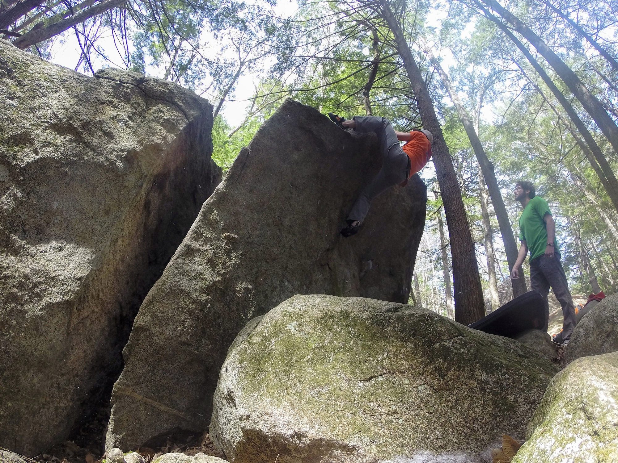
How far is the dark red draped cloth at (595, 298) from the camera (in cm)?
637.1
